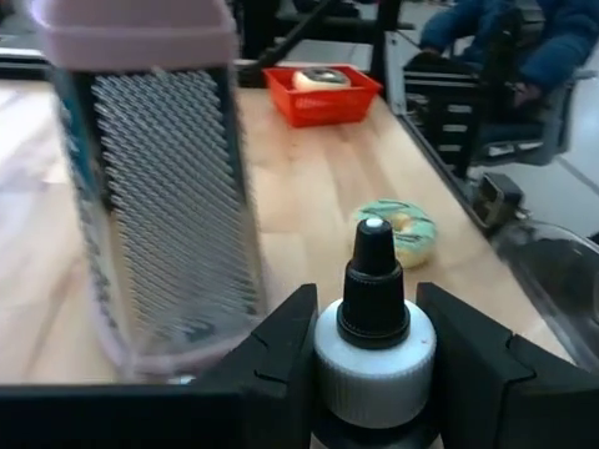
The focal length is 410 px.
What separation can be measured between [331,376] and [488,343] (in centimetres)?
3.0

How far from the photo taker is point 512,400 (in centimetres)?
5.6

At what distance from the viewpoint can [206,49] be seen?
17.6cm

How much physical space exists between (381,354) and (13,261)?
36.7cm

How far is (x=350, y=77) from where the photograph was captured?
66.1 centimetres

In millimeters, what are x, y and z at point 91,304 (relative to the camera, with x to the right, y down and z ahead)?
(-154, 60, 313)

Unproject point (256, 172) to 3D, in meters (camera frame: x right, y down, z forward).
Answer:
(-0.050, -0.061, 0.488)

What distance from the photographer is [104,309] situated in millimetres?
259

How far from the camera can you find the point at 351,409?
0.078 meters

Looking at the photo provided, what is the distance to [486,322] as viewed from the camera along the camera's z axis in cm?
7.7

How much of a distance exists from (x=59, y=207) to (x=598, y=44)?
1.570m

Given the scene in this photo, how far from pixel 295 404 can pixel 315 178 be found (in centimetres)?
42.6

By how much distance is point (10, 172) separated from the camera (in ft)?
1.508

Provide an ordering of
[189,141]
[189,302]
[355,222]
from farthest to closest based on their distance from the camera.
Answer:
[355,222] > [189,302] > [189,141]

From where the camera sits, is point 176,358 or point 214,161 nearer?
point 214,161

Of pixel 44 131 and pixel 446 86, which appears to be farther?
pixel 446 86

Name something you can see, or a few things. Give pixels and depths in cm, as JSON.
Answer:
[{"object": "black nozzle", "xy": [376, 281], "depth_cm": 7.8}, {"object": "small bottle", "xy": [376, 343], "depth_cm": 7.9}]

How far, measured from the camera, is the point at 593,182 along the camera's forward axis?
227.3cm
